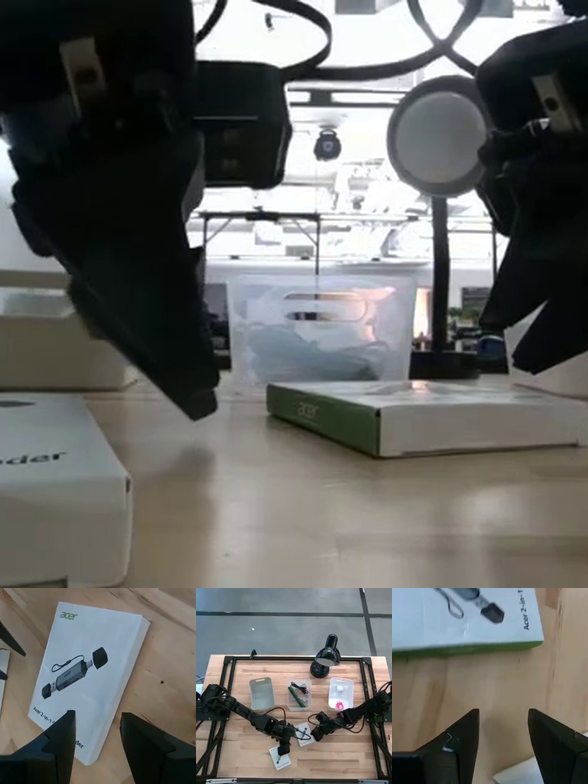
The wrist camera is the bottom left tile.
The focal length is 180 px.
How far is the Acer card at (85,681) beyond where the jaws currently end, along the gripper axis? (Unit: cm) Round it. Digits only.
3

